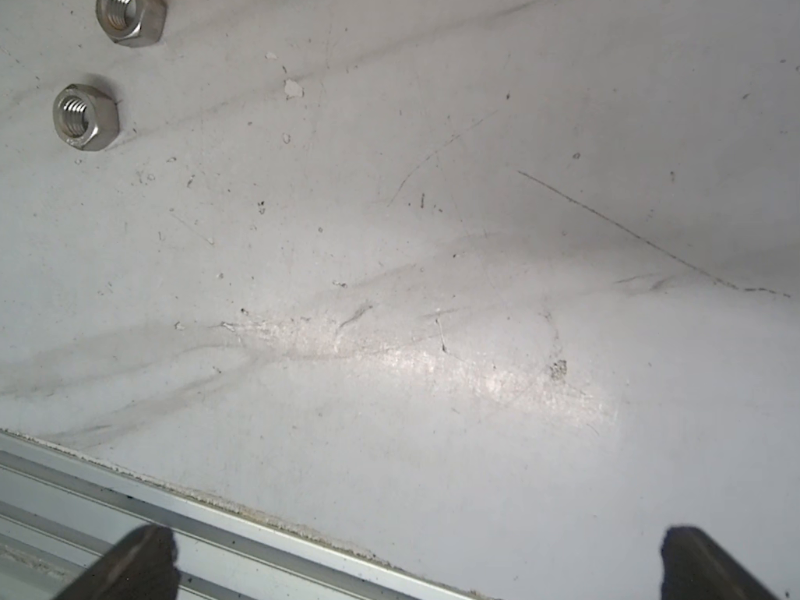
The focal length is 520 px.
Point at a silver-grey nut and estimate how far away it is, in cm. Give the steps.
Pixel: (128, 5)
Opposite edges: (96, 10), (165, 10)
Apparent size = 165 − 96 = 69 px
True size ≈ 2.8 cm
Depth = focal length × true size / apparent size = 520 × 2.8 / 69 = 21.1 cm
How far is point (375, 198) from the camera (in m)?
0.209
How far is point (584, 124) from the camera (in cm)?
18.5
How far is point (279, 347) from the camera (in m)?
0.230
